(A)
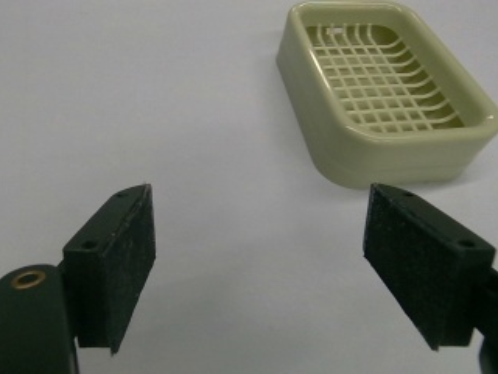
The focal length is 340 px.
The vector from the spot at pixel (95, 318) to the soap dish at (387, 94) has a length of 19.1 cm.
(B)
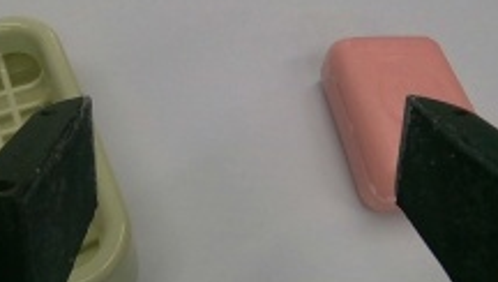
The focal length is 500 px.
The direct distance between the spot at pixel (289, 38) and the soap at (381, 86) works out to 6.6 cm.
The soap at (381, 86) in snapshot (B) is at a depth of 21.4 cm.
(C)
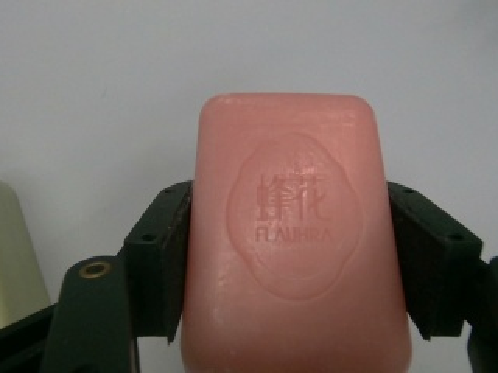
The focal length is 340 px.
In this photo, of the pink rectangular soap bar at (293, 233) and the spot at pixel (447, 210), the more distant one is the spot at pixel (447, 210).
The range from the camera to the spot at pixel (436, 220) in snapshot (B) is 9.4 cm.
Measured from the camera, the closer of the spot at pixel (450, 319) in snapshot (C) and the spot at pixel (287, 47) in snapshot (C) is the spot at pixel (450, 319) in snapshot (C).
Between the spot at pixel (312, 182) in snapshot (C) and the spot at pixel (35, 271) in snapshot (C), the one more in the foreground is the spot at pixel (312, 182) in snapshot (C).
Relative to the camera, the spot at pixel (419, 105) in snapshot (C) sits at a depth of 19.3 cm.
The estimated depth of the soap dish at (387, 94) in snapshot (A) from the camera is 20.0 cm.
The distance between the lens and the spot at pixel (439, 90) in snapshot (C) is 19.8 cm.
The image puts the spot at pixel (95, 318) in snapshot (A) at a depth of 6.7 cm.
